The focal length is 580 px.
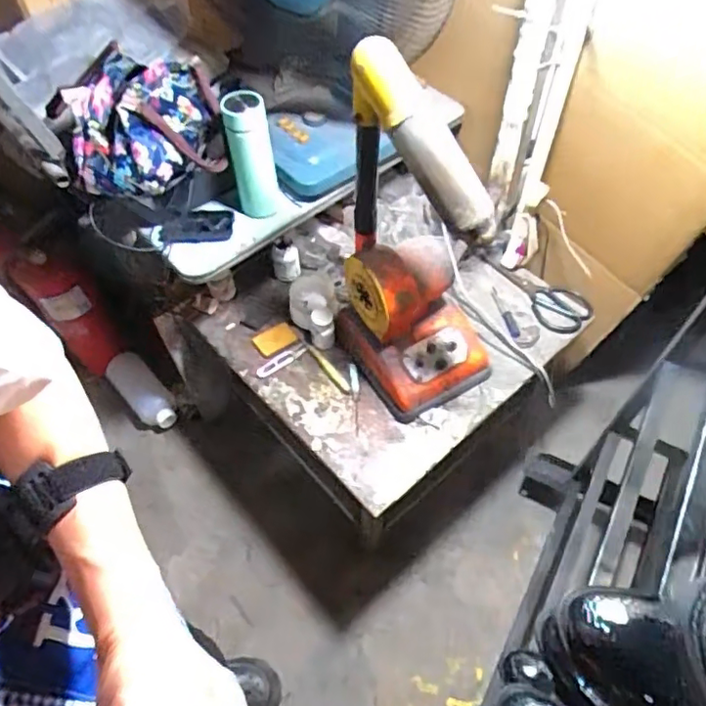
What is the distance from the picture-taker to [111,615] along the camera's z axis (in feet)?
1.07

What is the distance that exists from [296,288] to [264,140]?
1.002ft

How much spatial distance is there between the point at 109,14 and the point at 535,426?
3.996 feet

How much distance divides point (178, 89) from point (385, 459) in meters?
0.65

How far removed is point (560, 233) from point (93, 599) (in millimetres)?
1022

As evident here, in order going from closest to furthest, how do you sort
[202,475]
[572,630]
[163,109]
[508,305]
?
[572,630], [163,109], [508,305], [202,475]

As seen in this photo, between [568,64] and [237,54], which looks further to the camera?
[237,54]

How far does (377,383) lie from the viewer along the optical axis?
988 millimetres

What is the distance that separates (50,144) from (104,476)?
25.66 inches

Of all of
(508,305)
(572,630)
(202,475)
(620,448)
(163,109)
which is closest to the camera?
(572,630)

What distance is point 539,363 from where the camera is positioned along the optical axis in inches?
41.02

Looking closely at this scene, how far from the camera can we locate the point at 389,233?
3.626 feet

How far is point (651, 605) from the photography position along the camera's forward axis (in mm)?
388

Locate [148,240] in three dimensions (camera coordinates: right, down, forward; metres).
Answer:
(-0.343, -0.189, 0.966)

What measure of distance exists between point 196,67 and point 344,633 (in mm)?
1057

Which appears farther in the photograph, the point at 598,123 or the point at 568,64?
the point at 598,123

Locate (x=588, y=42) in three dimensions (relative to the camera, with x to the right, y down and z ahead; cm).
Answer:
(33.9, -44.8, 83.3)

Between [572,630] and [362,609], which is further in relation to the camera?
[362,609]

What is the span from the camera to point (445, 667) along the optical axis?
1108mm

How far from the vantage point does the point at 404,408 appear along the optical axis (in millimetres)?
958

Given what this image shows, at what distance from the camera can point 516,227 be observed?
1.07m

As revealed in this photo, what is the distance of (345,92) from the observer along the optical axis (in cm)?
99.1

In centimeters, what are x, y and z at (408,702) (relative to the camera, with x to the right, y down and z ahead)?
(10.3, 65.4, 108.0)
